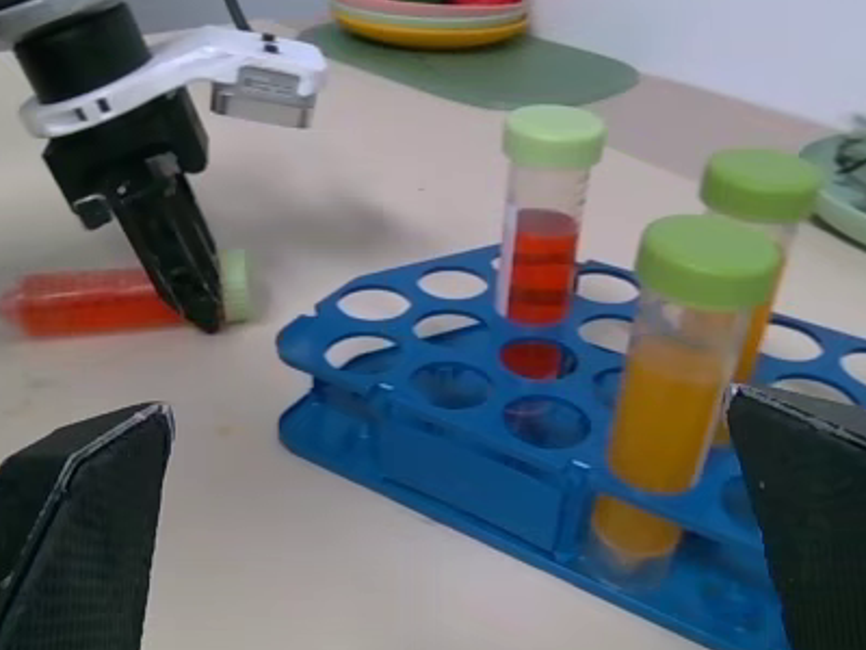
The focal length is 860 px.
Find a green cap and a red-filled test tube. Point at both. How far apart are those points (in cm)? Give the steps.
Green cap: at (713, 263), depth ≈ 20.3 cm
Red-filled test tube: at (553, 144), depth ≈ 27.8 cm
Difference across the image ≈ 5.3 cm
Depth difference = 27.8 - 20.3 = 7.5 cm
Straight-line distance = √(difference across the image² + depth difference²) = √(5.3² + 7.5²) = 9.2 cm
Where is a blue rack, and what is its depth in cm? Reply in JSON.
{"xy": [414, 412], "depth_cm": 27.3}
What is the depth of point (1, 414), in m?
0.33
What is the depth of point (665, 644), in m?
0.25
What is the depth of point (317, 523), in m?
0.29
